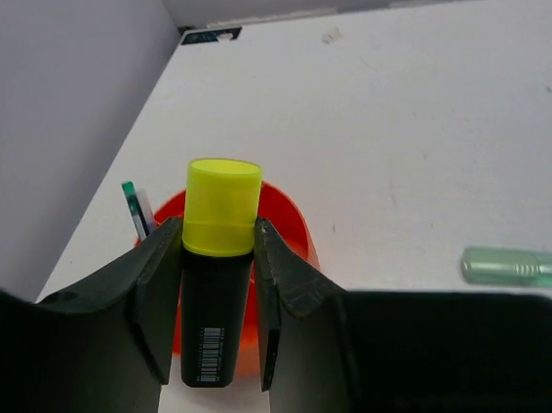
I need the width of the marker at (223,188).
My estimate is 24 millimeters.
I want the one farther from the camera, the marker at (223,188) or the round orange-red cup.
It's the round orange-red cup.
